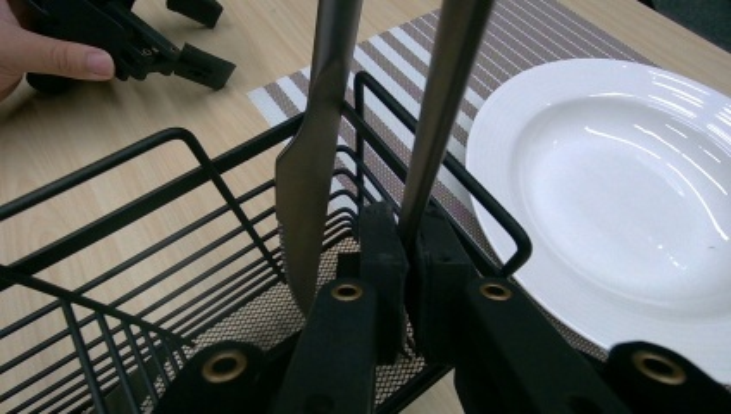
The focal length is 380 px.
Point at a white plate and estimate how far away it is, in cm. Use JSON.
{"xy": [600, 142], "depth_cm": 26.3}
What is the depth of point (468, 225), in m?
0.241
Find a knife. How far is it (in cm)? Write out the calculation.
Location: (306, 159)
Edges: (285, 149), (333, 156)
Span in the image = √((333 - 285)² + (156 - 149)²) = 49 px
Real span ≈ 1.6 cm
Distance = focal length · real span / span in the image = 380 · 1.6 / 49 = 12.4 cm
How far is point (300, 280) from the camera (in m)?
0.157
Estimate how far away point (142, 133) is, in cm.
27.5
